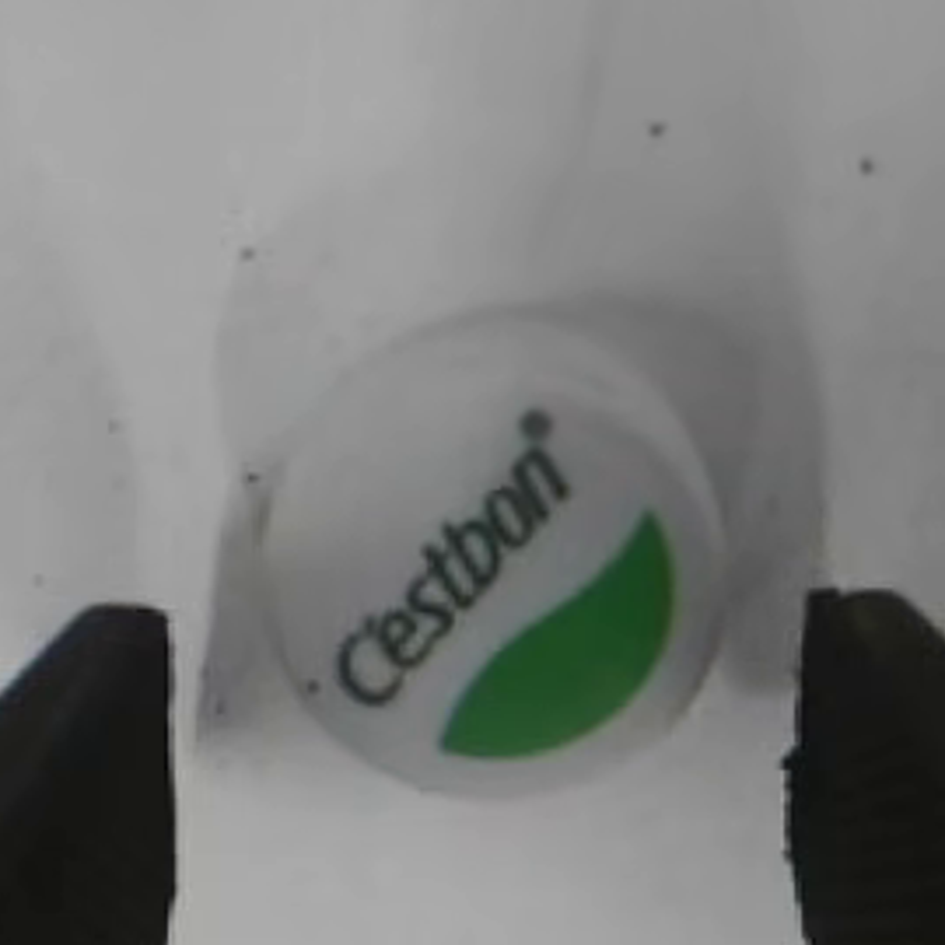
camera range to the white cap (cm) ... 10
the white cap width (real) (cm) ... 3
